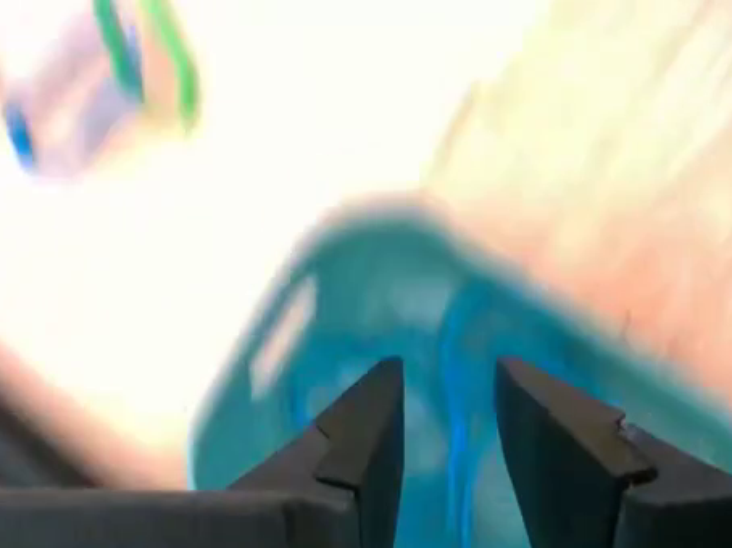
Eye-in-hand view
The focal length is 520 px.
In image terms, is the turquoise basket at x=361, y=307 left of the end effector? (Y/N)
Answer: Y
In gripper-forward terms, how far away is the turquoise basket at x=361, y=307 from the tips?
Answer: 7.4 cm or so.
